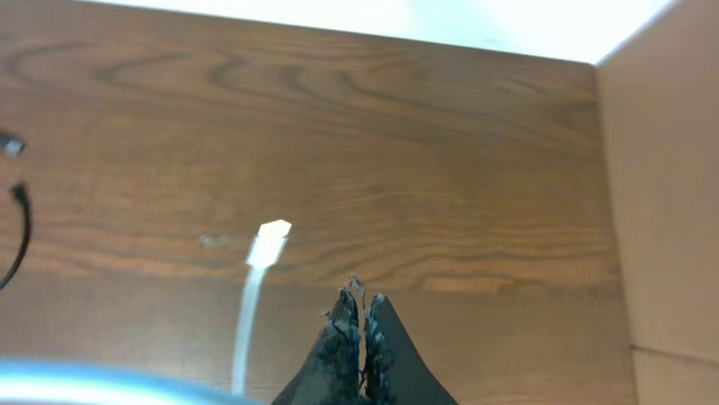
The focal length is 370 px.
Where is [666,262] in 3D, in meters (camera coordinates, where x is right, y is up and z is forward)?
(0.367, -0.073, 0.426)

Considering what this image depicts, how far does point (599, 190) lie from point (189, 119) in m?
0.562

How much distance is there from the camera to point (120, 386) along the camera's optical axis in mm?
380

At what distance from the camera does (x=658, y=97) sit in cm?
45.1

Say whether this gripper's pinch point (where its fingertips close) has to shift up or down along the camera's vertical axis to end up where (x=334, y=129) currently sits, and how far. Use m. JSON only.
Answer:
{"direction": "up", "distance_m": 0.128}

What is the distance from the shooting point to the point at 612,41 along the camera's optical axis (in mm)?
515

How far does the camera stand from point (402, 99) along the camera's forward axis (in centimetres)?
50.3

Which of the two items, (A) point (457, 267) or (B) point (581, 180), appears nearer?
(A) point (457, 267)

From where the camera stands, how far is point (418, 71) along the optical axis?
51.7 centimetres

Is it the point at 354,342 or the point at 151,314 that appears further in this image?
the point at 151,314

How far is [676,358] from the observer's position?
40.7cm

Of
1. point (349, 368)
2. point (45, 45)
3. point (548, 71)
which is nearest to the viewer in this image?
point (349, 368)

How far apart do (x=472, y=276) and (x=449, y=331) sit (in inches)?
2.88

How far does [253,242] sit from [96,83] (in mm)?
284

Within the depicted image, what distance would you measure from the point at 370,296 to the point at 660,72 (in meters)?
0.456

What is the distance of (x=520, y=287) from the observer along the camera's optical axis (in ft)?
1.511

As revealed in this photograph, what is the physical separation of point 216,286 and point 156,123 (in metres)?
0.216

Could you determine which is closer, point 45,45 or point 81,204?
point 81,204

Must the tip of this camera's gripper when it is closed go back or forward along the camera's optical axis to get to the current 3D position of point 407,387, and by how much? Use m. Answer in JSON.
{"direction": "back", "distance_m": 0.040}

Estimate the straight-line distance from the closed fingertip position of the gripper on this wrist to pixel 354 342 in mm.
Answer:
26

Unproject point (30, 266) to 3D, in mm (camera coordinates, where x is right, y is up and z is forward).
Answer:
(-356, -71, 396)

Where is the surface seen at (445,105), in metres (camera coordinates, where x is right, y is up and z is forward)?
(0.125, 0.134, 0.510)

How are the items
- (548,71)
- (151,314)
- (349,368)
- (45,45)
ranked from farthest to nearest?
1. (548,71)
2. (45,45)
3. (151,314)
4. (349,368)

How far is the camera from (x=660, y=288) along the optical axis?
432 millimetres

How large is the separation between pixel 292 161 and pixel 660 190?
1.487 feet

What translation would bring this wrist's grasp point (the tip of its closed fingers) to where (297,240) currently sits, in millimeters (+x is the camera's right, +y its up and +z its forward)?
(-70, -12, 344)

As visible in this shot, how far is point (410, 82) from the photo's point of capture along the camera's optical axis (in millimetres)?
511
